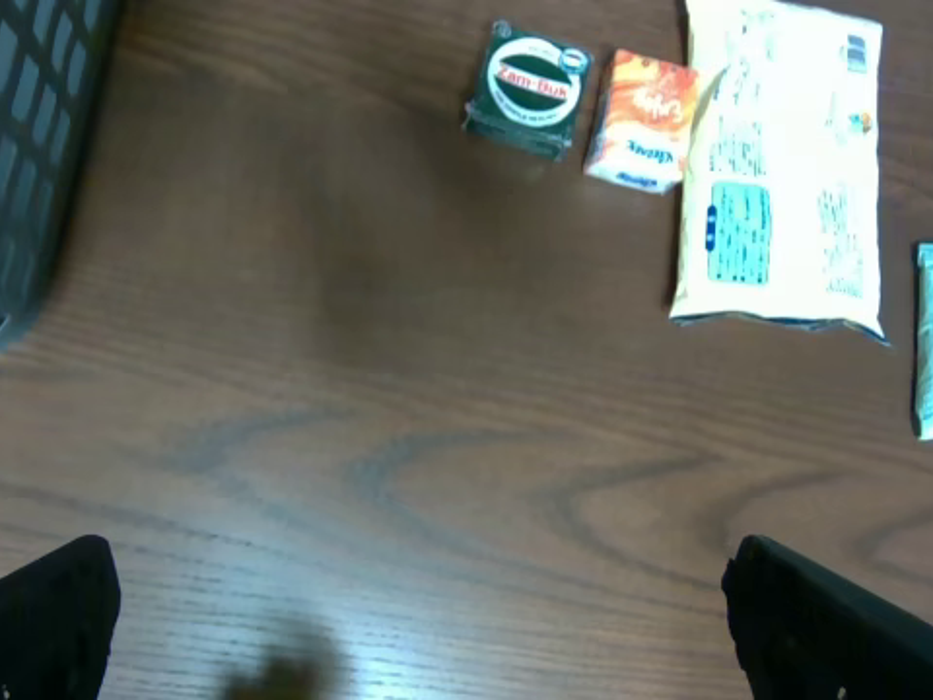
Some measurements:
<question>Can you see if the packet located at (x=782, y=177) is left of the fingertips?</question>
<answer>Nope.</answer>
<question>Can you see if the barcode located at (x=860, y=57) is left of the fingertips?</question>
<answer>Nope.</answer>
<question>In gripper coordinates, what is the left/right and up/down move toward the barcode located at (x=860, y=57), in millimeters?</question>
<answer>Right: 267 mm; up: 66 mm.</answer>
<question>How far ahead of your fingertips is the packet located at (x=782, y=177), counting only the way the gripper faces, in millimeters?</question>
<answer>300 mm.</answer>
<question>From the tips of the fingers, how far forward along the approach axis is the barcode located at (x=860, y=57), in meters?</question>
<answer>0.347 m.</answer>
